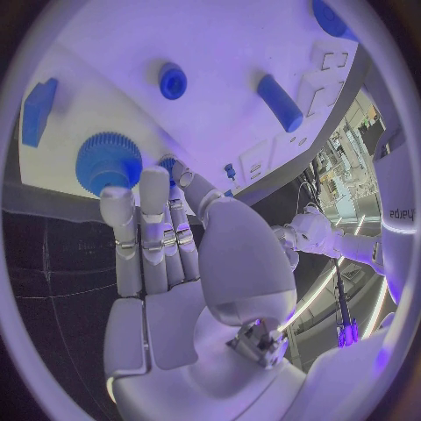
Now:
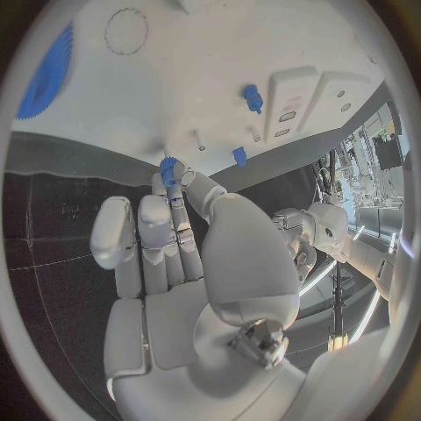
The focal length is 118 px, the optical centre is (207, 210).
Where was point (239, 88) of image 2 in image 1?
[221, 166]
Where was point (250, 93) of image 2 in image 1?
[228, 169]
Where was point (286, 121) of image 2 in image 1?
[255, 170]
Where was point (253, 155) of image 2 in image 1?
[238, 192]
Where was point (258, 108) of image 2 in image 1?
[233, 175]
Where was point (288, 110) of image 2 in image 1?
[254, 166]
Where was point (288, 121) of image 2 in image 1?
[257, 169]
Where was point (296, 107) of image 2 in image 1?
[259, 163]
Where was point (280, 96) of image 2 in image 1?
[246, 163]
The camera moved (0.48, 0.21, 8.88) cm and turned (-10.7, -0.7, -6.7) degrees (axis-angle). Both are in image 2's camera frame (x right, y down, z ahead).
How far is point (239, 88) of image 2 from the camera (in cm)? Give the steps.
Same point in image 1: (221, 166)
Lens distortion: too large to triangulate
Depth ≈ 8.1 cm
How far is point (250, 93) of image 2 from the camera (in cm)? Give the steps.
Same point in image 1: (228, 169)
Lens distortion: too large to triangulate
Depth ≈ 8.2 cm
